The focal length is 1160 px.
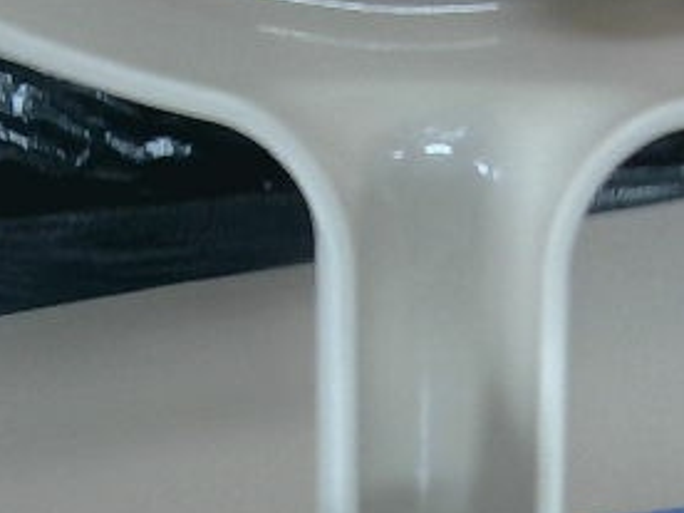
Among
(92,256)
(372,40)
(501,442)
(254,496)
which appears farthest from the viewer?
(254,496)

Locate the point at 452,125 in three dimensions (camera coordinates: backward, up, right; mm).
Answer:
(-155, 17, 15)

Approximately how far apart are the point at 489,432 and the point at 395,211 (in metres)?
0.031

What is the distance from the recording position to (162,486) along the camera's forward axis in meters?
0.404

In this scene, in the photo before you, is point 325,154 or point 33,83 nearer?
point 325,154

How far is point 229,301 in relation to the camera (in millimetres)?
385

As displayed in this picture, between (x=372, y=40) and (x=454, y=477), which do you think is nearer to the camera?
(x=454, y=477)

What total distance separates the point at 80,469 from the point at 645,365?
0.198 m

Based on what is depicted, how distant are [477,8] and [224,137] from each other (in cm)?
10.5

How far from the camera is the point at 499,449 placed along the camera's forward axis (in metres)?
0.145

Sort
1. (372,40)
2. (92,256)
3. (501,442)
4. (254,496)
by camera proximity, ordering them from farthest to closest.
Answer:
(254,496)
(92,256)
(372,40)
(501,442)

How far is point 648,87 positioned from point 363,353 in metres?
0.050

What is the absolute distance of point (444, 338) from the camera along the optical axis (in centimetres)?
15.0

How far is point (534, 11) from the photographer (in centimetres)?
19.2

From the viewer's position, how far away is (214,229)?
281mm

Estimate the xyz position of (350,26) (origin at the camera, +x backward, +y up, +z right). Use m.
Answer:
(-0.187, 0.036, 0.001)

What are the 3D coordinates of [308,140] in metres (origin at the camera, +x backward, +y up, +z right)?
(-0.149, 0.015, -0.004)

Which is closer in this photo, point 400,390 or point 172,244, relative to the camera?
point 400,390

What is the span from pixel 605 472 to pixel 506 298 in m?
0.270

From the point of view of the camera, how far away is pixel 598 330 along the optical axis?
384 millimetres

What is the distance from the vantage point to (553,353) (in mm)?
143

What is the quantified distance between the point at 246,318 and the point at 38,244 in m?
0.115

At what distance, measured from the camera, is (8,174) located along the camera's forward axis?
0.937ft
